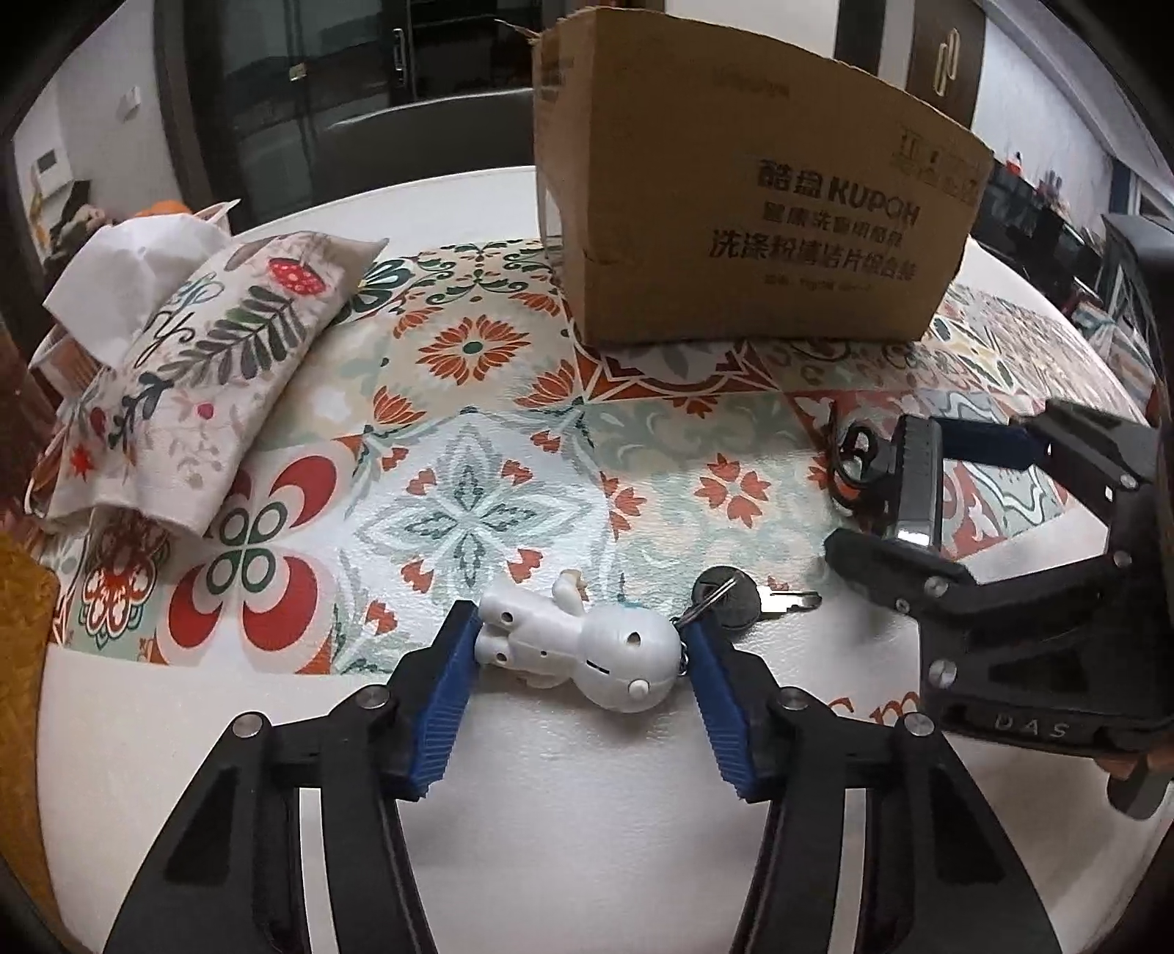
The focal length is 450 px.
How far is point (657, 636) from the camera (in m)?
0.096
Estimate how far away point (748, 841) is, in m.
0.086
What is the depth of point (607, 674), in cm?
9.4
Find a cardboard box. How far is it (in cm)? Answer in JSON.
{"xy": [731, 183], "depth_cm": 13.5}
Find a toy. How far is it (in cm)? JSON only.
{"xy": [621, 654], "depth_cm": 9.4}
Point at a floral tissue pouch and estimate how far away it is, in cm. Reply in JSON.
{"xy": [218, 332], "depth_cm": 13.4}
